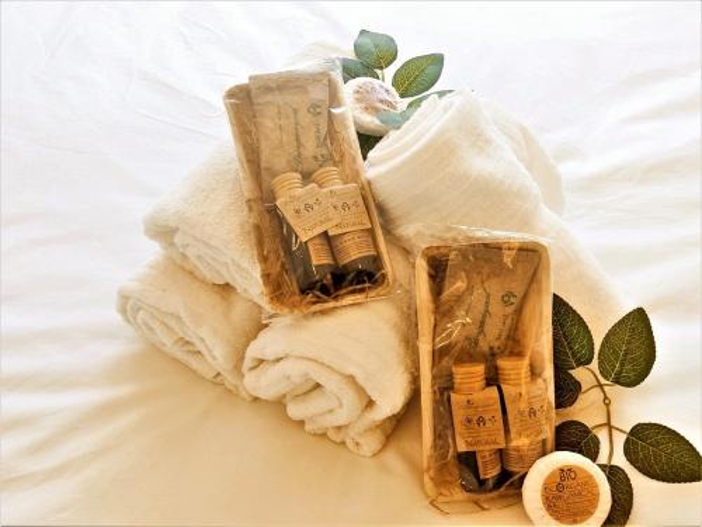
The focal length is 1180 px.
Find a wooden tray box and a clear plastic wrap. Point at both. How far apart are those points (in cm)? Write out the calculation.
Wooden tray box: pixel (525, 332), depth ≈ 72.6 cm
Clear plastic wrap: pixel (482, 361), depth ≈ 72.4 cm
Offset in the image plane ≈ 3.2 cm
Depth offset = 72.6 - 72.4 = 0.2 cm
Distance = sqrt(offset in the image plane^2 + depth offset^2) = sqrt(3.2^2 + 0.2^2) = 3.2 cm
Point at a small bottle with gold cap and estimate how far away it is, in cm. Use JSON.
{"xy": [476, 427], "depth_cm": 70.0}
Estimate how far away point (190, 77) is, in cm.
102.0
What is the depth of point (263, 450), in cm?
74.3
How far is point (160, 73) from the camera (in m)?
1.019
